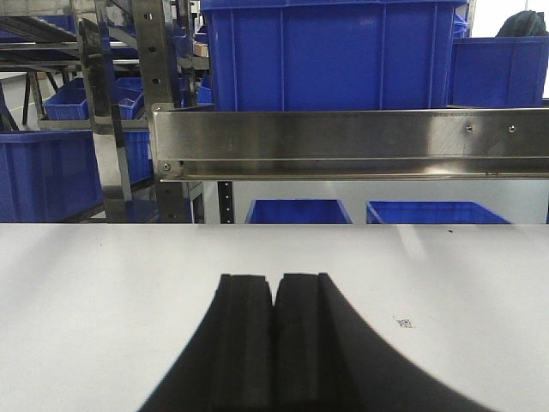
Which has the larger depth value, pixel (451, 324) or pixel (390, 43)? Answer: pixel (390, 43)
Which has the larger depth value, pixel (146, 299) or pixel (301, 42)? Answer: pixel (301, 42)
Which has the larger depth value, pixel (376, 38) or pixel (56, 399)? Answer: pixel (376, 38)
